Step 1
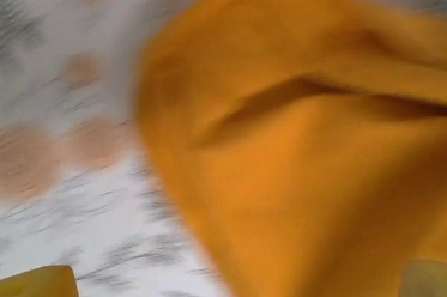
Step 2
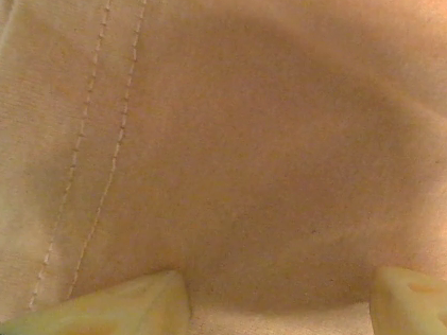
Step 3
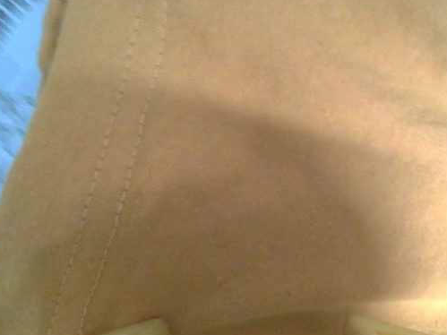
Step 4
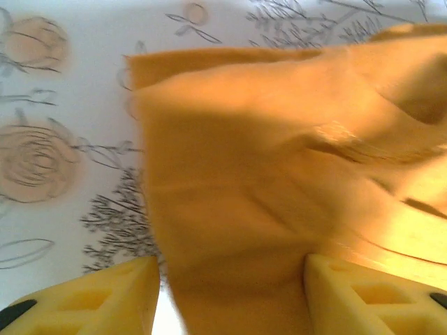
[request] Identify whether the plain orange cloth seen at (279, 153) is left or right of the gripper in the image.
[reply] Right, as far as I can tell.
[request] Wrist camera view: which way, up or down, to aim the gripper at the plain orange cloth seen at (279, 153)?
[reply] It has to go up to point at the plain orange cloth seen at (279, 153).
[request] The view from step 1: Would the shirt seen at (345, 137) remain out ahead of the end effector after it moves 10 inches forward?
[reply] Nope.
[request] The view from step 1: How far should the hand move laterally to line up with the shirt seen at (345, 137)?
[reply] My estimate is 2.3 inches right.
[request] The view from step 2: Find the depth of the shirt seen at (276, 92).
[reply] 3.6 inches.
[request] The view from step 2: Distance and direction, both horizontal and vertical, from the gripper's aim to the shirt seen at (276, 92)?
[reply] Move 0.0 inches left and 1.6 inches up to align with the shirt seen at (276, 92).
